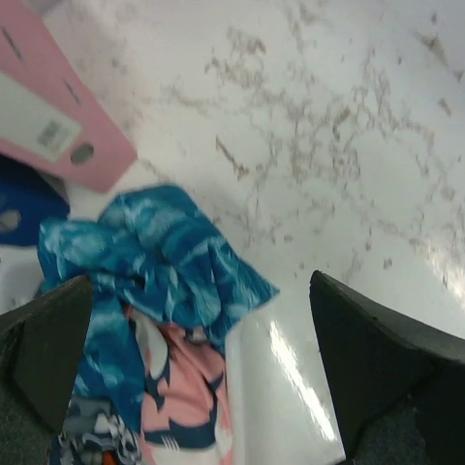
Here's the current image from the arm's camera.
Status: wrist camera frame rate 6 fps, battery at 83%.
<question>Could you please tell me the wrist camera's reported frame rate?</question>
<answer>6 fps</answer>
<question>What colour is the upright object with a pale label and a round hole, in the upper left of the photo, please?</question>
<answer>Pink</answer>
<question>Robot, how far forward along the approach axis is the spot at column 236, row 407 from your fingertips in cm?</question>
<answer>approx. 0.7 cm</answer>
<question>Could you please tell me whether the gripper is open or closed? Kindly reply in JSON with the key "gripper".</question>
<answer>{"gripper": "open"}</answer>
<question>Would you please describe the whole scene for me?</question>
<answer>A pile of crumpled, patterned fabric lies at the lower left, next to what look like file binders with round holes. Much of the rest of the view is a shiny, pale surface with brownish marbled markings. Two dark gripper fingers reach in from the bottom corners.</answer>
